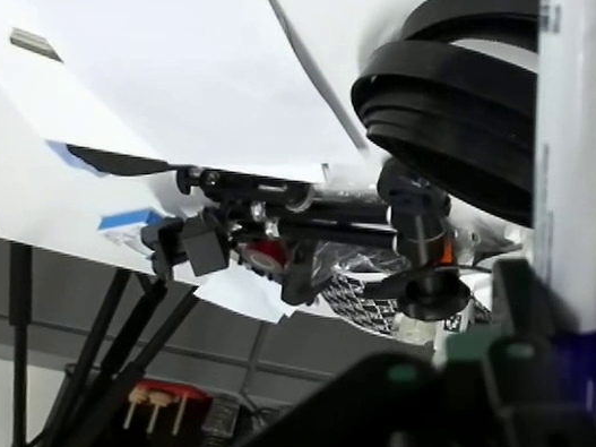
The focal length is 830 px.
Find the real distance, not the image one, between point (x=283, y=420) and the white marker at (x=584, y=82). Give it in metres.
=> 0.075
Tell me the distance between point (x=135, y=347) and point (x=593, y=312). Give it in metres.
=> 1.391
Which one is more distant from the lens: point (x=593, y=312) or point (x=324, y=138)?
=> point (x=324, y=138)
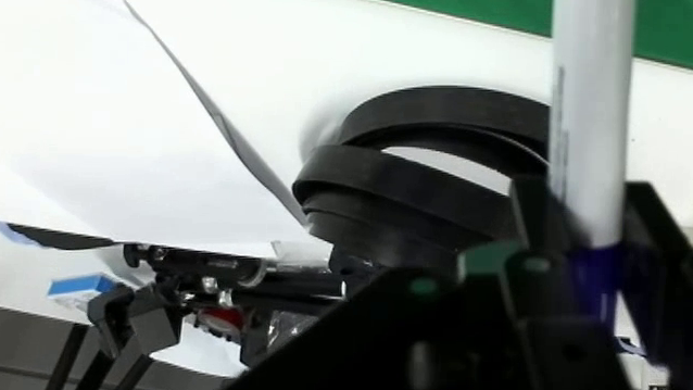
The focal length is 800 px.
Find the real distance, not the image one, between point (x=330, y=150) and point (x=366, y=163). Give it in metres.
=> 0.036
Tell me the distance between point (x=576, y=211) and point (x=59, y=61). Give it in metres.
=> 0.456
Which one is more distant from the lens: point (x=581, y=357) or point (x=204, y=160)?
=> point (x=204, y=160)
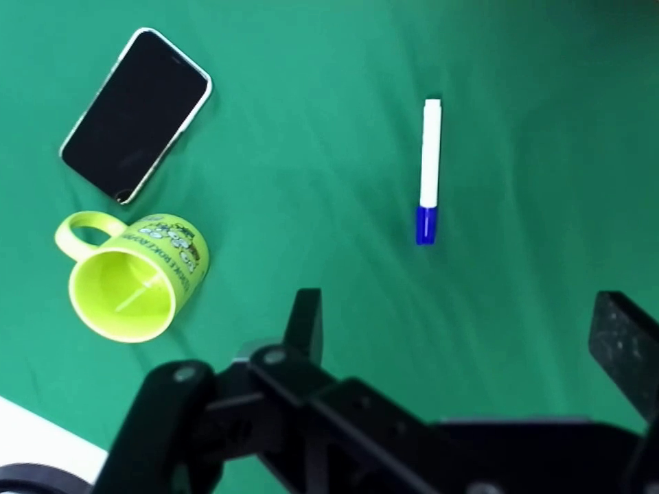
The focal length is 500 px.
Find the real distance, not the image one, between the dark phone at (x=137, y=116) and point (x=509, y=385). Give it in metres.
=> 0.455
Tell me the distance between point (x=130, y=131) and point (x=506, y=25). Give it in metres.
=> 0.338
Which one is more distant from the lens: point (x=509, y=385) or point (x=506, y=25)?
=> point (x=509, y=385)
